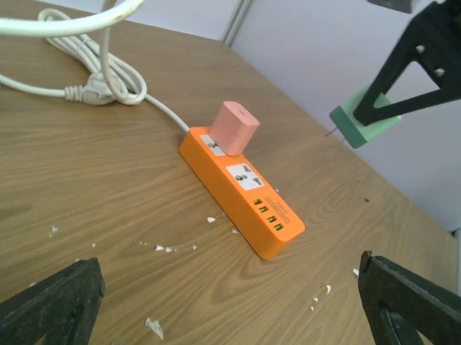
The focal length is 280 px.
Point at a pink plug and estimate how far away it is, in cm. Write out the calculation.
Pixel: (234, 127)
Edge pixels: (220, 147), (244, 108)
Apparent size = √((244 − 220)² + (147 − 108)²) = 46 px
Real size ≈ 4.9 cm
Distance = focal length × real size ÷ apparent size = 280 × 4.9 ÷ 46 = 29.8 cm
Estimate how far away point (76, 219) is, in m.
0.207
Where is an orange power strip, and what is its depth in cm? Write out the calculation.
Pixel: (255, 208)
Edge pixels: (189, 130), (285, 245)
Apparent size = √((285 − 189)² + (245 − 130)²) = 150 px
Real size ≈ 15.4 cm
Distance = focal length × real size ÷ apparent size = 280 × 15.4 ÷ 150 = 28.7 cm
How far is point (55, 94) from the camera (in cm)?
28.2
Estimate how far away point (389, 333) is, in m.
0.082
